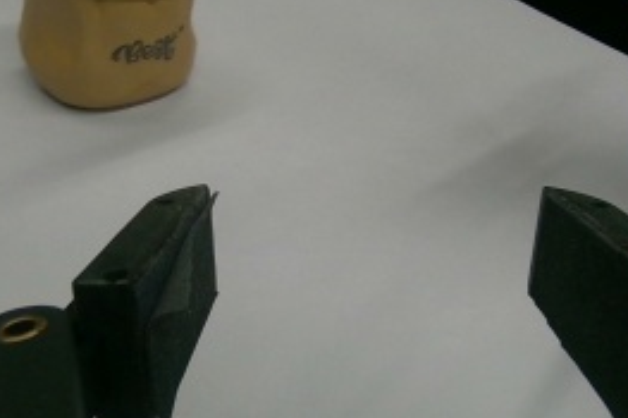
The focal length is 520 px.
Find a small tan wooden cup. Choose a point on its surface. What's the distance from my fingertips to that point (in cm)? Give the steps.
Where the fingertips would meet: pixel (372, 228), depth: about 11.2 cm
Small tan wooden cup: pixel (103, 29), depth: about 23.0 cm
Forward = object depth - fingertip depth = 23.0 - 11.2 = 11.8 cm
Right of the fingertips: about -10.8 cm
Down from the fingertips: about -8.2 cm
Total distance = sqrt(forward^2 + right^2 + down^2) = sqrt(11.8^2 + (-10.8)^2 + (-8.2)^2) = 18.0 cm
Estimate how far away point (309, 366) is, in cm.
18.4
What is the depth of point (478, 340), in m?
0.21
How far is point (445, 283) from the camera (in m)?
0.23
